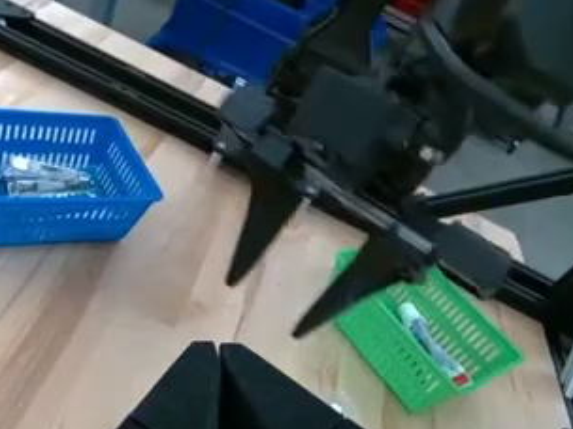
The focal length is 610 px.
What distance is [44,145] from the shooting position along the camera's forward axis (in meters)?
0.506

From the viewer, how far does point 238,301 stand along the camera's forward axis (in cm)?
51.9

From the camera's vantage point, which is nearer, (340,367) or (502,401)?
(340,367)

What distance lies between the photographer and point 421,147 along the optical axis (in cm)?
31.9

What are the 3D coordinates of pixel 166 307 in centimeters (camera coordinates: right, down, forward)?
(-9.5, 7.3, 47.2)

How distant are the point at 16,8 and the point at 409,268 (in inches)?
23.11

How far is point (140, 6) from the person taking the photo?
317.9 cm

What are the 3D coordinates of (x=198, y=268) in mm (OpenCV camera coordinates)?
(-77, 47, 528)

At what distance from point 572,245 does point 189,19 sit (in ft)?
6.819

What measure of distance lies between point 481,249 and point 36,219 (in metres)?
0.298

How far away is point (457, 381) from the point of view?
54.0 centimetres

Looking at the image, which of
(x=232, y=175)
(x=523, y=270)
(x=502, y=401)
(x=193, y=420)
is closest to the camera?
(x=193, y=420)

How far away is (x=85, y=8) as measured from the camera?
9.434ft

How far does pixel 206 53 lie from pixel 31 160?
215.9cm

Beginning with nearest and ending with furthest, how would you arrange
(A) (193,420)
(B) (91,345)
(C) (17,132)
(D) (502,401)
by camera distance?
(A) (193,420) → (B) (91,345) → (C) (17,132) → (D) (502,401)

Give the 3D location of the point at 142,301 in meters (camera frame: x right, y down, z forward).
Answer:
(-0.112, 0.068, 0.463)

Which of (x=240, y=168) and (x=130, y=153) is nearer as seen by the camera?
(x=130, y=153)

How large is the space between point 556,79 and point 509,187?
0.414 metres

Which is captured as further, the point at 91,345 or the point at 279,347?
the point at 279,347

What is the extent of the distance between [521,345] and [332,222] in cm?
23.3

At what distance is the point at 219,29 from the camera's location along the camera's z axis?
2.507 metres

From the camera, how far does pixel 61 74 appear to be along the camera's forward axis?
2.154 feet

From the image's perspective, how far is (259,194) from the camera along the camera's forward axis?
1.174 feet
